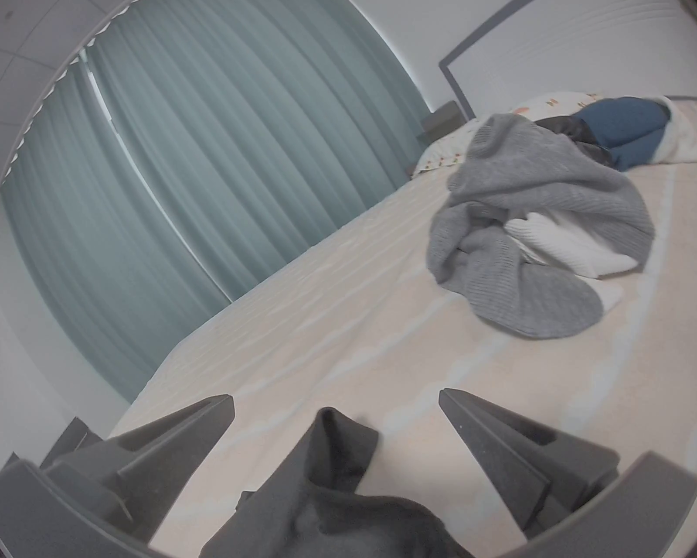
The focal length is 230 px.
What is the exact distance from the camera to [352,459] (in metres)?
0.116

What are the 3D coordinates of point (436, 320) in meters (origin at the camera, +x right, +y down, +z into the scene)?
(0.082, 0.039, 0.202)

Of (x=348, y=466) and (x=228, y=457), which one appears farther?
(x=228, y=457)

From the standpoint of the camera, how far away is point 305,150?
3.759 ft

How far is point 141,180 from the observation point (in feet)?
3.177

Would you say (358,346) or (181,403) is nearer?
(358,346)

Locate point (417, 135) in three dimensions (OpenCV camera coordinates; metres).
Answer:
(0.459, -0.921, 1.286)

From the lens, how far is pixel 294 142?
1.121m

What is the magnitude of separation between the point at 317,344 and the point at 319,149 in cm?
120.3

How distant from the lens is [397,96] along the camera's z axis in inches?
46.16

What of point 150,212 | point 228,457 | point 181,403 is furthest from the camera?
point 150,212

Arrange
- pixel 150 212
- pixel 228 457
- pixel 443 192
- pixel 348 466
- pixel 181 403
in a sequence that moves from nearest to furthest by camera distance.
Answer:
pixel 348 466
pixel 228 457
pixel 181 403
pixel 443 192
pixel 150 212

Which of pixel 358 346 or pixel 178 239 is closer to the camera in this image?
pixel 358 346

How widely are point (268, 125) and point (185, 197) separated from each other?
2.063ft

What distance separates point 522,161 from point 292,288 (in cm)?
53.9

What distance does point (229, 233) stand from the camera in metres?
1.178

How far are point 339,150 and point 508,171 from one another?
3.974 feet

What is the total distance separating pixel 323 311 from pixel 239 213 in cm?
107.4

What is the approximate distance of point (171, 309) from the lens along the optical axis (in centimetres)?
121.6

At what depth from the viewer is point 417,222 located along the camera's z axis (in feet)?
1.515

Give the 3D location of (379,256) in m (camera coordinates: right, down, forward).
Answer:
(0.059, -0.043, 0.424)

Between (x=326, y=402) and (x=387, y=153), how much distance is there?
1408mm

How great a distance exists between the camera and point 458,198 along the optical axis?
0.749 ft
